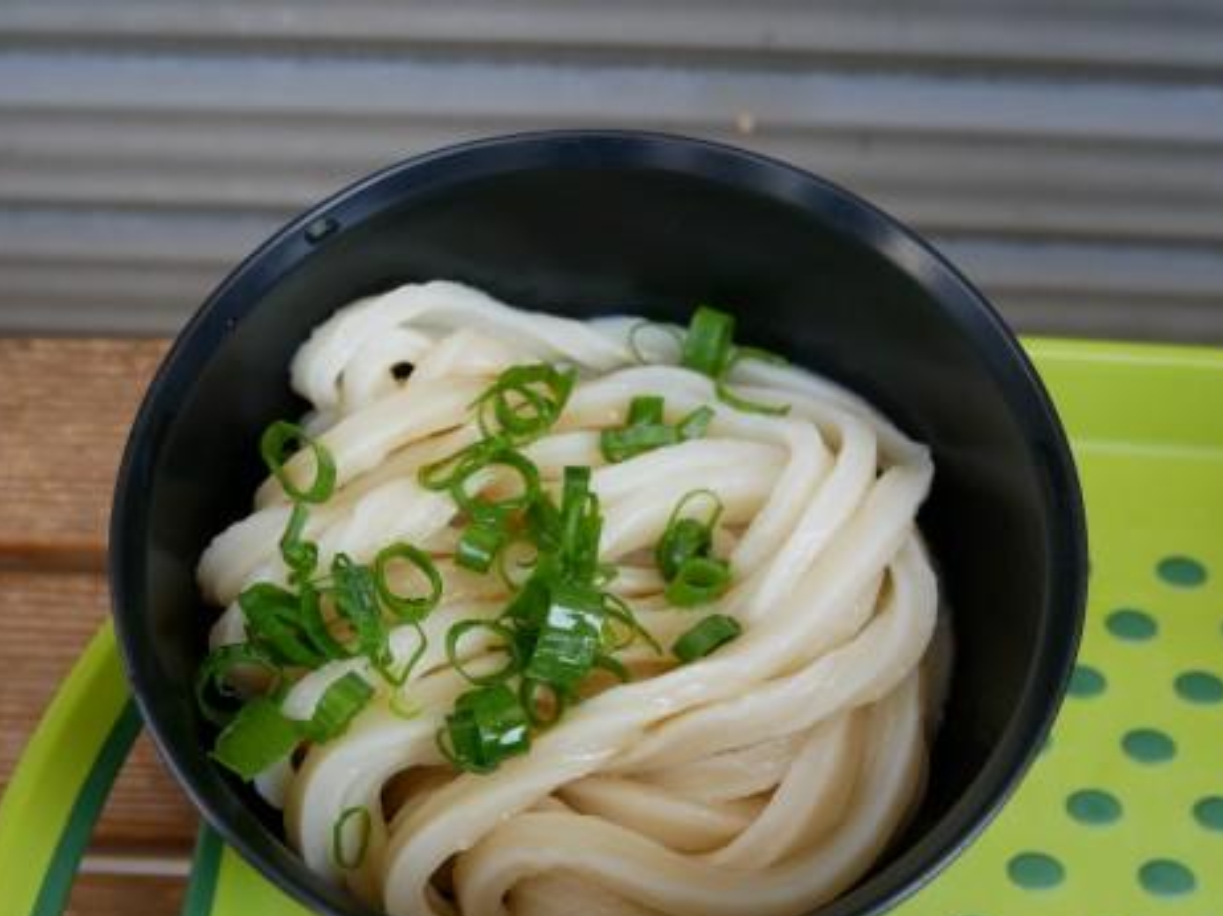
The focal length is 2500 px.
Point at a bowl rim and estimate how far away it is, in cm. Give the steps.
Pixel: (745, 178)
Edges: (173, 345), (1046, 726)
Apparent size = √((1046 − 173)² + (726 − 345)²) = 953 px
Actual size ≈ 14.0 cm
Depth = focal length × actual size ÷ apparent size = 2500 × 14.0 ÷ 953 = 36.7 cm
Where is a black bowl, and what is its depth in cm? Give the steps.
Pixel: (641, 268)
Edges: (141, 411), (1078, 499)
Apparent size = √((1078 − 141)² + (499 − 411)²) = 941 px
Actual size ≈ 14.7 cm
Depth = focal length × actual size ÷ apparent size = 2500 × 14.7 ÷ 941 = 39.1 cm
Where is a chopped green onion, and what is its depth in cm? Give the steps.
Pixel: (567, 636)
Edges: (551, 684), (583, 586)
Apparent size = √((583 − 551)² + (684 − 586)²) = 103 px
Actual size ≈ 1.5 cm
Depth = focal length × actual size ÷ apparent size = 2500 × 1.5 ÷ 103 = 36.4 cm
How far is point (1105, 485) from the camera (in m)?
0.433
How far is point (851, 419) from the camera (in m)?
0.402
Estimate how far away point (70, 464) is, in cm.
50.1
